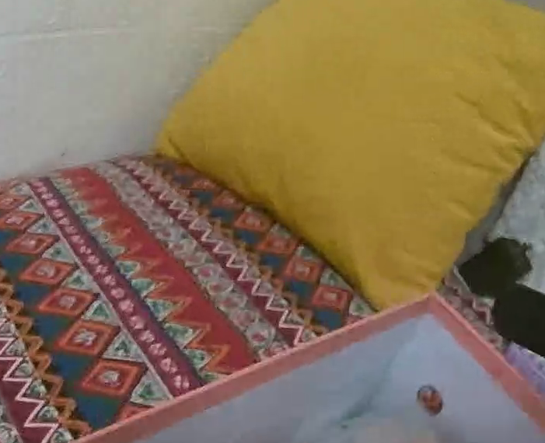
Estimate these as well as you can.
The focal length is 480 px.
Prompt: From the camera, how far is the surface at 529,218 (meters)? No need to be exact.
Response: 0.54 meters

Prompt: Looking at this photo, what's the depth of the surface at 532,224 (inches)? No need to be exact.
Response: 21 inches

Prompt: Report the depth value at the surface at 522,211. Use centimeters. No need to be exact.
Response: 55 centimeters

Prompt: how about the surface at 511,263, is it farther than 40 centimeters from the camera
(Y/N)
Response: Y

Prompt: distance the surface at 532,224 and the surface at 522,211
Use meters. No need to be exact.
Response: 0.02 meters

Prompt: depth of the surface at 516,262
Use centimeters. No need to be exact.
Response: 54 centimeters

